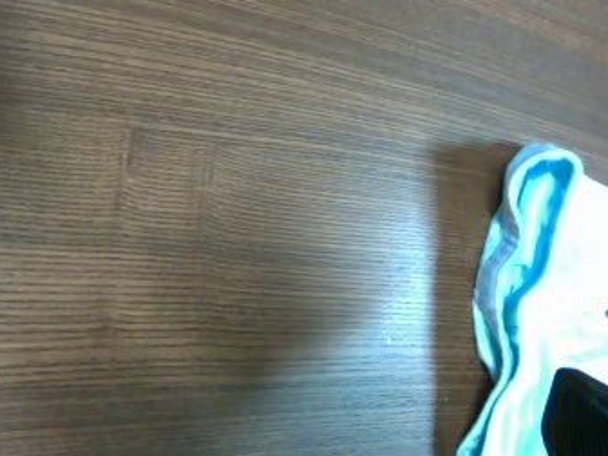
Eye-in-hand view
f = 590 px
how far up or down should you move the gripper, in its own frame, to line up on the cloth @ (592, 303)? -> down by 14.9 cm
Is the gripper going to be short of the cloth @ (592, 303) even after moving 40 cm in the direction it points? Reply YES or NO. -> NO
